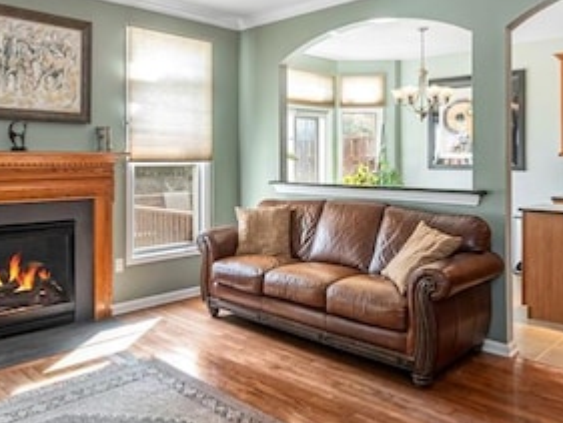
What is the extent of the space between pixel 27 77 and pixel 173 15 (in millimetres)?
1567

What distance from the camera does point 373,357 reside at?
11.8 feet

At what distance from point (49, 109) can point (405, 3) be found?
294cm

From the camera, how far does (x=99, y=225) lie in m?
4.39

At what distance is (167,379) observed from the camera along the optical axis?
3.29m

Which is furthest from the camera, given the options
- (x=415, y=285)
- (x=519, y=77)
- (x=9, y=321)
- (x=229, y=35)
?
(x=519, y=77)

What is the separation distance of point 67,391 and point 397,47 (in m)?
5.52

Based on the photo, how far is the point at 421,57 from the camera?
6853 millimetres

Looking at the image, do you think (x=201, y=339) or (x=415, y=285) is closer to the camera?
(x=415, y=285)

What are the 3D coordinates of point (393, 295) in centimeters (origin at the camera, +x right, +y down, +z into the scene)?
(66, 50, 344)

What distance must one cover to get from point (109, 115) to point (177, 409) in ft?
8.49

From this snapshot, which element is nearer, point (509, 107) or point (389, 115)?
point (509, 107)

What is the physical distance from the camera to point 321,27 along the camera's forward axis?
4.86 m

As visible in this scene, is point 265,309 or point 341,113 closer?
point 265,309

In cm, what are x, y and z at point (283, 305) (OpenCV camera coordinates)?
(-1, 67, 402)

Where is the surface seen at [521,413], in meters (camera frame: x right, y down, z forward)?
(1.25, 1.05, 3.11)

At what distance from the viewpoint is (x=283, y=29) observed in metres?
5.14

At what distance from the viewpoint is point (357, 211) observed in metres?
4.51

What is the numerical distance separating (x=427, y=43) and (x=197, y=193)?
3428 millimetres

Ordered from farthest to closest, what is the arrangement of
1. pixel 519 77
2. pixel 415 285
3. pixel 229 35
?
pixel 519 77 → pixel 229 35 → pixel 415 285

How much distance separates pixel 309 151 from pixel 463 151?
6.58ft

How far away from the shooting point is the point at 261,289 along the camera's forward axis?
4154mm

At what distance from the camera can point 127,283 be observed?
472 centimetres
